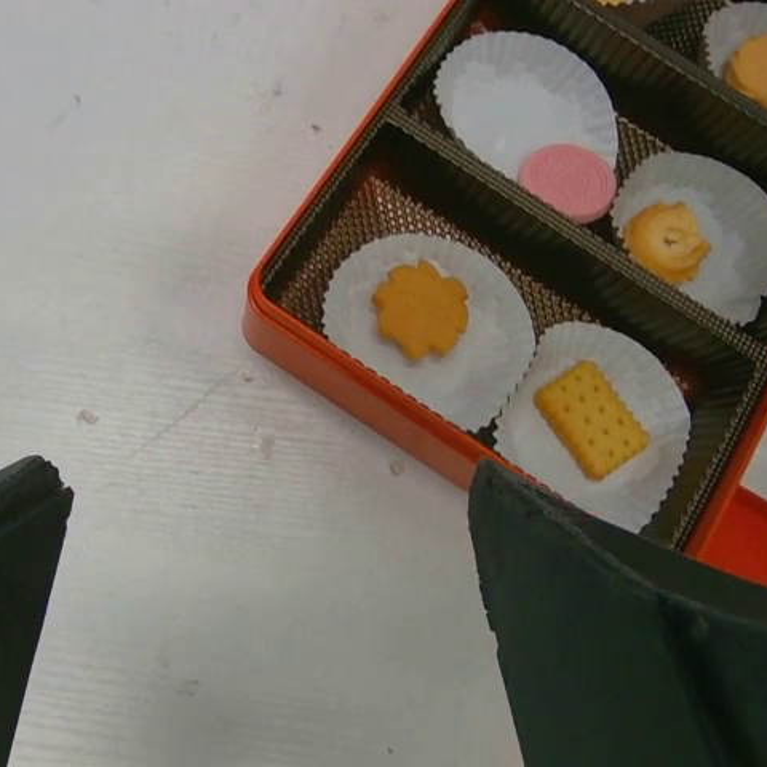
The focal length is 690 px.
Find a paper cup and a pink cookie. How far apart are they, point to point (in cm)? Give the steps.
Paper cup: at (464, 382), depth: about 30.7 cm
Pink cookie: at (568, 174), depth: about 32.7 cm
Difference in the image plane: about 11.4 cm
Depth difference = 32.7 - 30.7 = 2.0 cm
Straight-line distance = sqrt(difference in the image plane^2 + depth difference^2) = sqrt(11.4^2 + 2.0^2) = 11.6 cm
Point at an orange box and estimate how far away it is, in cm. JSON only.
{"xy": [408, 182], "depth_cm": 31.7}
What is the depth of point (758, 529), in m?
0.315
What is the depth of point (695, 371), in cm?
30.9
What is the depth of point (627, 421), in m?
0.308
